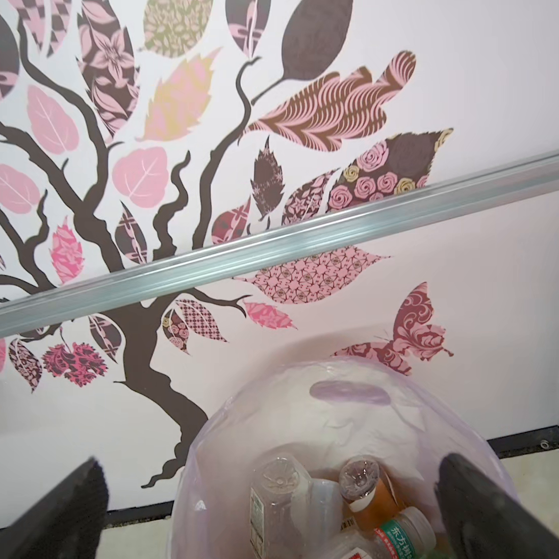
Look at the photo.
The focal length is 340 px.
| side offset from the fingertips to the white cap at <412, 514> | Right by 15.1 centimetres. |
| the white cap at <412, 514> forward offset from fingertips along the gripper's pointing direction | 16.7 centimetres. |
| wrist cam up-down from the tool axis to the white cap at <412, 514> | Down by 28.9 centimetres. |
